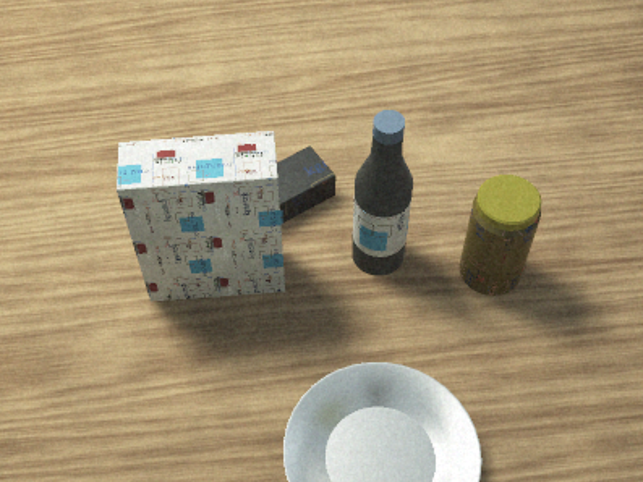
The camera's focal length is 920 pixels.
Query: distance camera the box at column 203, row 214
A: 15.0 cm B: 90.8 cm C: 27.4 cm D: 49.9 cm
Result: B
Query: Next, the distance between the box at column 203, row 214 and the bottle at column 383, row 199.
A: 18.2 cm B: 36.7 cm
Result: A
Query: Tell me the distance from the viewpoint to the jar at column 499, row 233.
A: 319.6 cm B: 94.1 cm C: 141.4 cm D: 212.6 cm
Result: B
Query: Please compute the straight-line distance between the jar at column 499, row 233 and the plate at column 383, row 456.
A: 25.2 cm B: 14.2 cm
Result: A
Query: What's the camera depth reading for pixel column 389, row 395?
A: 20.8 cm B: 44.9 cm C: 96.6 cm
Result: C
